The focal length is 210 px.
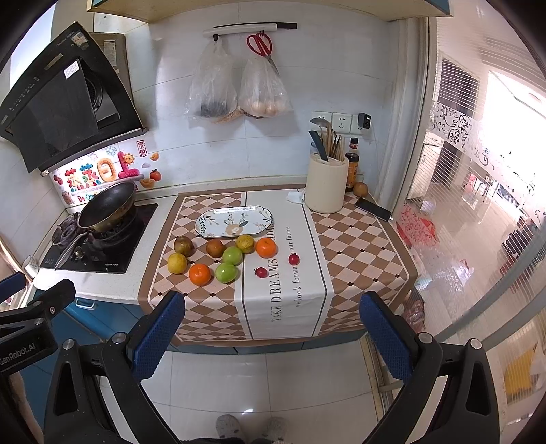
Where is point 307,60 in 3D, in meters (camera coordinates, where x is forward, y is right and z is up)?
(0.571, 0.132, 0.622)

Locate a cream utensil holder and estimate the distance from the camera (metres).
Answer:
[325, 186], 0.709 metres

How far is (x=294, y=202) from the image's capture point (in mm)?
839

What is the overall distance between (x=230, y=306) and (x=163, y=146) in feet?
2.306

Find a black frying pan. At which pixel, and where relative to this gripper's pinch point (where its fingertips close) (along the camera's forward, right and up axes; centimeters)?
(107, 206), offset (60.9, -74.4, 15.0)

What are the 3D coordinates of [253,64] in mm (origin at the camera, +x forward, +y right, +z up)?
(541, -60, 560)

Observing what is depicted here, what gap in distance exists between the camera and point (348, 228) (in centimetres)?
71.9

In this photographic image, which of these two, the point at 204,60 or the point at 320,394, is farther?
the point at 320,394

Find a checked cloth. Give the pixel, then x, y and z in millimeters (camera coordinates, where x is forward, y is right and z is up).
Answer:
(358, 246), at (656, 288, -48)

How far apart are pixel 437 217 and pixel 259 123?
77.1cm

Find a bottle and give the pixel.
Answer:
(351, 167)

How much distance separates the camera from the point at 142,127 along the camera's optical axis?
0.617 metres

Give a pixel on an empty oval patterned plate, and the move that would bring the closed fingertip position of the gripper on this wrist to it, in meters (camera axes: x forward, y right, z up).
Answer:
(235, 221), offset (0.626, -0.133, 0.074)

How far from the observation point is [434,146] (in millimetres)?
561

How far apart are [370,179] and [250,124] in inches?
24.77

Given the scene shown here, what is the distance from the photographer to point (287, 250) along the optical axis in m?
0.654

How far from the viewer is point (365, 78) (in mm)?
611

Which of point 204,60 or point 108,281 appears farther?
point 108,281

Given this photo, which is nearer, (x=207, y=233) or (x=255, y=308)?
(x=255, y=308)

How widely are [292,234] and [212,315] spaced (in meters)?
0.368

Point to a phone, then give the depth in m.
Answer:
(372, 209), 0.789 m

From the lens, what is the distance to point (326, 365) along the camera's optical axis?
1.018 m

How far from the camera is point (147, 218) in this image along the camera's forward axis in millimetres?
797
